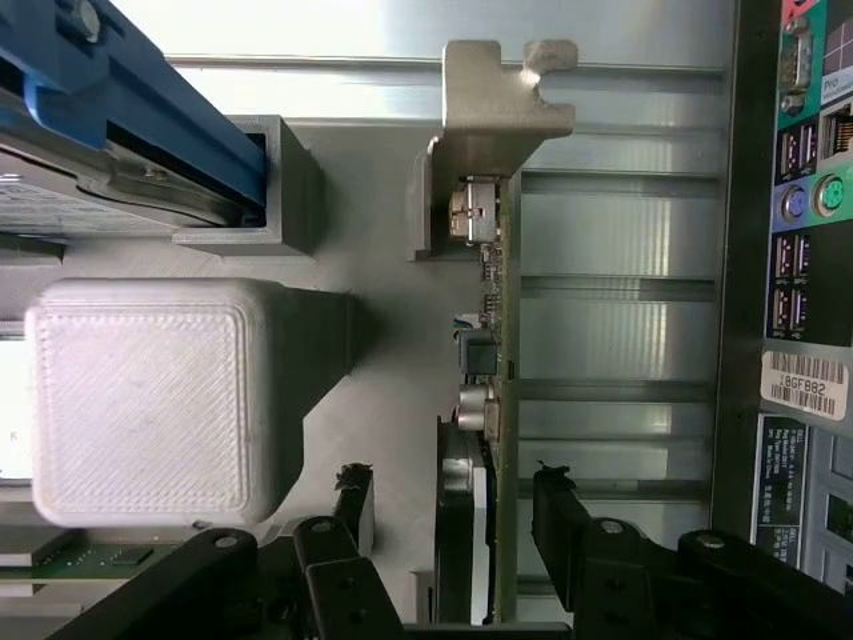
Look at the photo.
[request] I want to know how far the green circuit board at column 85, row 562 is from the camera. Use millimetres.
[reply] 184mm
